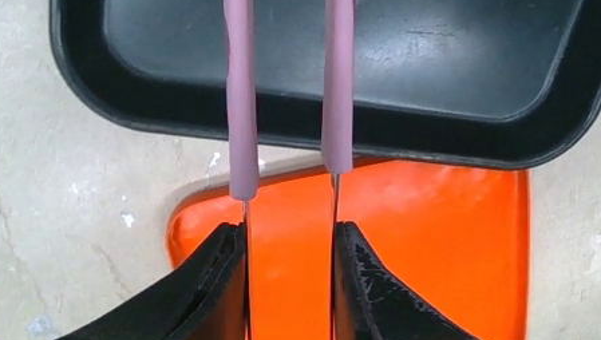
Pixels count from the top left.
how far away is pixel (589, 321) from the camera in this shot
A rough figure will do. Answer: ~0.37 m
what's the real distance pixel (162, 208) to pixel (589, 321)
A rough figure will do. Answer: ~0.28 m
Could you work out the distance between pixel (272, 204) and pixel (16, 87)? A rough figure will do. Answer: ~0.13 m
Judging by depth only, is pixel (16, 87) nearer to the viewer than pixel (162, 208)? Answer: yep
